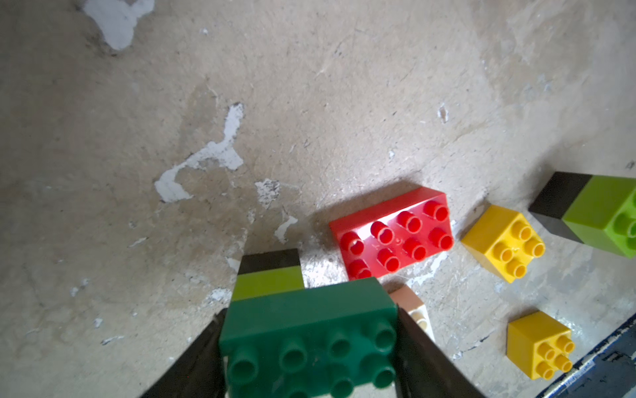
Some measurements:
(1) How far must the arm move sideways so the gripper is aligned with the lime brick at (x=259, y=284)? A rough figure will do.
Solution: Left by 1 inch.
